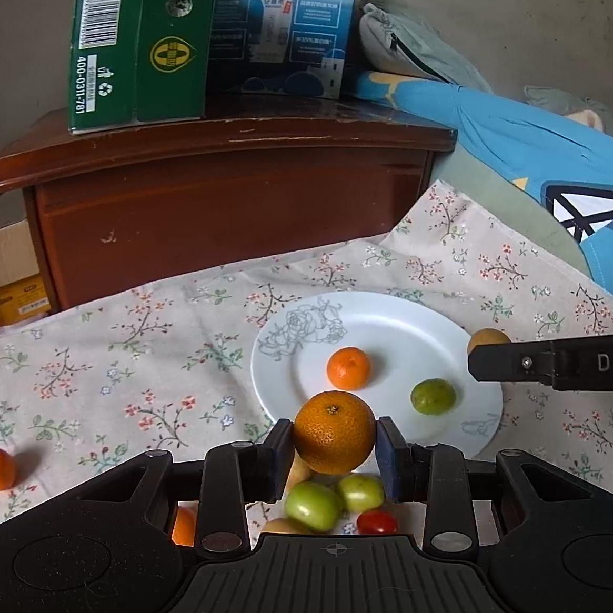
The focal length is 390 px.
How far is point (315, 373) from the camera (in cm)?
31.2
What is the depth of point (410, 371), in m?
0.327
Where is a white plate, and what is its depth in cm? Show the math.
Pixel: (411, 343)
Edge pixels: (255, 343), (500, 390)
Size in the image = √((500 − 255)² + (390 − 343)²) = 249 px
True size ≈ 20.8 cm
Distance = focal length × true size ÷ size in the image = 390 × 20.8 ÷ 249 = 32.6 cm
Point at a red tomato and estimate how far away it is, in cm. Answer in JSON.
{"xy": [376, 521], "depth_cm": 20.6}
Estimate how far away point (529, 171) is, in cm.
36.3
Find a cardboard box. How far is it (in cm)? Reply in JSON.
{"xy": [142, 25], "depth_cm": 19.9}
